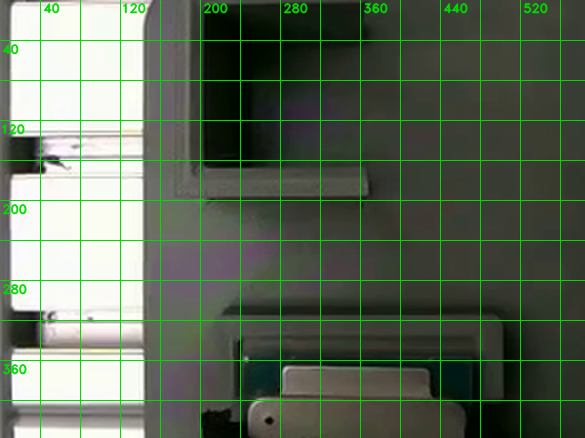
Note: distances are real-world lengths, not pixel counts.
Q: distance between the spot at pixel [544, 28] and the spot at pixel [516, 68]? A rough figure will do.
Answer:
1 cm
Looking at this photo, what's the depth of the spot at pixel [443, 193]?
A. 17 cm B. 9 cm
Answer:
A
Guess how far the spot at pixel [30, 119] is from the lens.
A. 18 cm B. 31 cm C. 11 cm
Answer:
A
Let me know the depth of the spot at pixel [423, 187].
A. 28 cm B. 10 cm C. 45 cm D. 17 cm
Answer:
D
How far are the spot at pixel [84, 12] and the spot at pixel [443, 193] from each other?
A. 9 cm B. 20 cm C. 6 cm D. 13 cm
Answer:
A
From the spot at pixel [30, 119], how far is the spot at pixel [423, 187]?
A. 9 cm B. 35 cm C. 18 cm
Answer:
A
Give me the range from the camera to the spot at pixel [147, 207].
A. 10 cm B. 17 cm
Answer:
B
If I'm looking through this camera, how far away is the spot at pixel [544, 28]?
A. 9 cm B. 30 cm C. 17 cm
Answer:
C
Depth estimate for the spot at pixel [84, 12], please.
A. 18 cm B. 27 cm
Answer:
A
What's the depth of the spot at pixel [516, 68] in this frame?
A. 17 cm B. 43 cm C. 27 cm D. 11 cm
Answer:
A
